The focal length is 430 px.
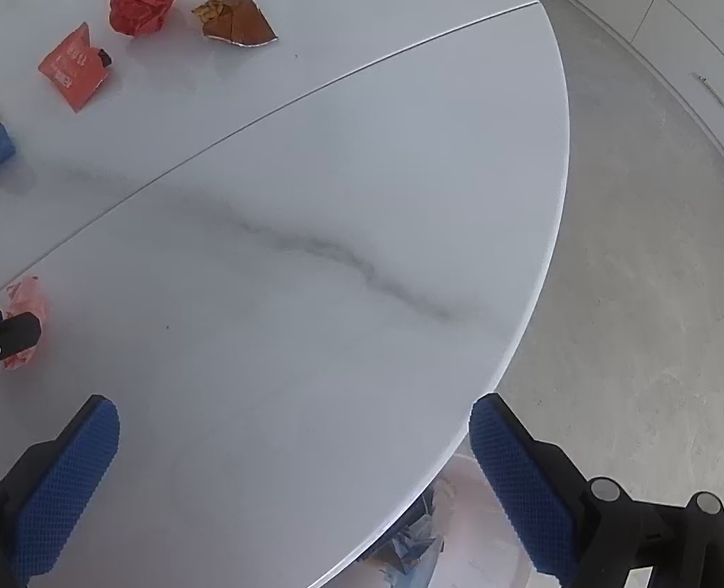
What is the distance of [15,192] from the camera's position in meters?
0.217

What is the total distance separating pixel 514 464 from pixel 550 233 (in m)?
0.161

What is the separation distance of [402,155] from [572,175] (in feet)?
3.540

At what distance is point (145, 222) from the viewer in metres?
0.212

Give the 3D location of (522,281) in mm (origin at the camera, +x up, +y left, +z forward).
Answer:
(6, -82, 208)

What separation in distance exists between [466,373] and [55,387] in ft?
0.691

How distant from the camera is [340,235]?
212mm

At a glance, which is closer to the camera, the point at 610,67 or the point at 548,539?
the point at 548,539

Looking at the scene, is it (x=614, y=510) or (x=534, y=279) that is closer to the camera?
(x=614, y=510)

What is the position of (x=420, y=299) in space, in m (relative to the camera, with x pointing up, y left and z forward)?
(-0.003, -0.028, 0.204)

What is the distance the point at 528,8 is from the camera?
0.910ft

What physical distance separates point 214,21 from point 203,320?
0.685ft

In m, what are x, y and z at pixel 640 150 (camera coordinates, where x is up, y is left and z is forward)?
(0.447, -0.936, 1.144)

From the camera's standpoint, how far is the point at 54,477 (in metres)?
0.065

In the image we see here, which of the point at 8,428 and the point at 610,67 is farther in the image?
the point at 610,67

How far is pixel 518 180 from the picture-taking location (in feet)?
0.740

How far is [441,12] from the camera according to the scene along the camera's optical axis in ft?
0.882

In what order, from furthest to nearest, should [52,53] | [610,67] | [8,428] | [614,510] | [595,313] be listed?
1. [610,67]
2. [595,313]
3. [52,53]
4. [8,428]
5. [614,510]

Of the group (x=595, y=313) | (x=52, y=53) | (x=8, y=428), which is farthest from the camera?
(x=595, y=313)

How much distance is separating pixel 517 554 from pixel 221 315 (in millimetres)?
405

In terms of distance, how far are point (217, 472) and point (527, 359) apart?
890mm

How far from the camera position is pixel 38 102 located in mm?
241

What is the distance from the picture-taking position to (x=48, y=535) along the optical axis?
0.059 meters
